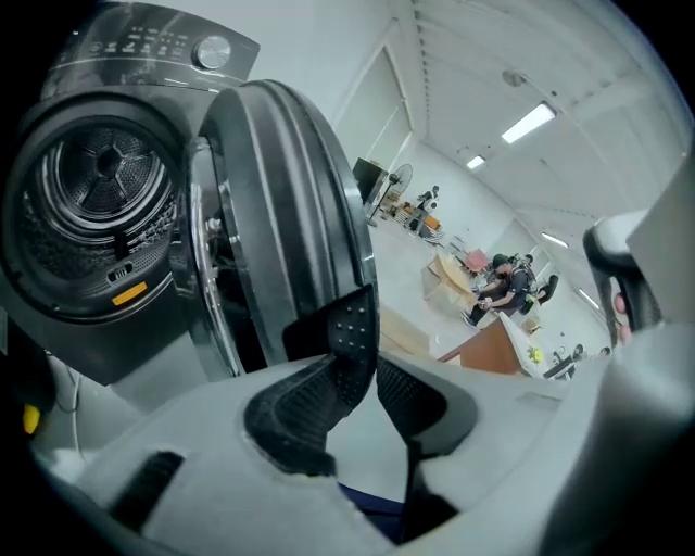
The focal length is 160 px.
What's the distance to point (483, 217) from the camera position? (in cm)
Estimated at 422.9 centimeters.
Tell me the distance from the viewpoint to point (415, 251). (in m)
Maybe 3.451 meters.
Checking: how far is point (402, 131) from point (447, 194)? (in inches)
roughly 94.4 inches
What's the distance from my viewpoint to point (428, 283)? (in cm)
237.1 centimeters or so.
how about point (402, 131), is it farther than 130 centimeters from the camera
yes
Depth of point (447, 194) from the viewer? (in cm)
441.4 centimeters, roughly.
